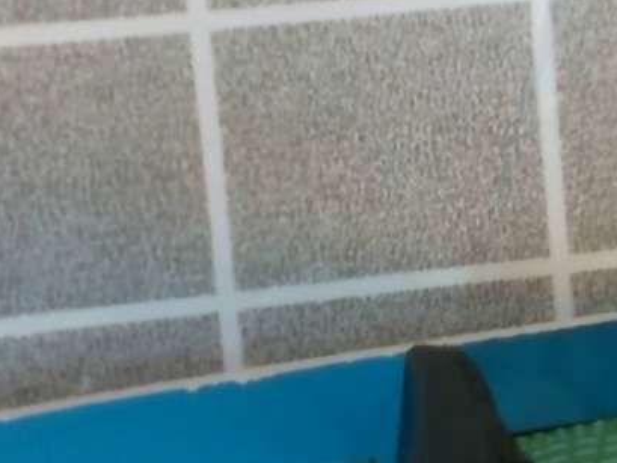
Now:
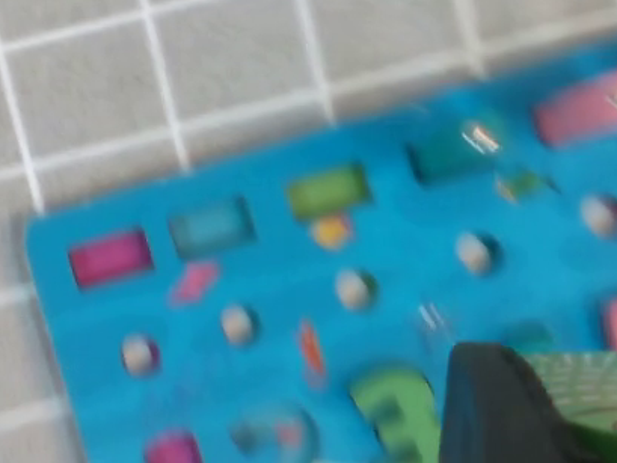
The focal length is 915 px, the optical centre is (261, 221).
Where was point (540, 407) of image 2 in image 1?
on the gripper
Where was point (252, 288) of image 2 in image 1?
out of view
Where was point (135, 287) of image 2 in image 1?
out of view
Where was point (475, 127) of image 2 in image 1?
out of view
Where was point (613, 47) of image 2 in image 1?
out of view
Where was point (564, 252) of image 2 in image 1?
out of view
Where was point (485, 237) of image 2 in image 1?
out of view
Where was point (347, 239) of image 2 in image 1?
out of view
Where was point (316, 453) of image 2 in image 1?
out of view
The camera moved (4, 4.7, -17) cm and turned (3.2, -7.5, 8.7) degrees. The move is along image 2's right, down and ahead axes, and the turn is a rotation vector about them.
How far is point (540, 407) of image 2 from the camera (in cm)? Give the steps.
Same point in image 1: it moves with the camera, so can't triangulate
Estimated depth ≈ 9.4 cm
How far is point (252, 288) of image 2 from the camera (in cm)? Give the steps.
Same point in image 1: out of view, so can't triangulate
Estimated depth ≈ 29.1 cm
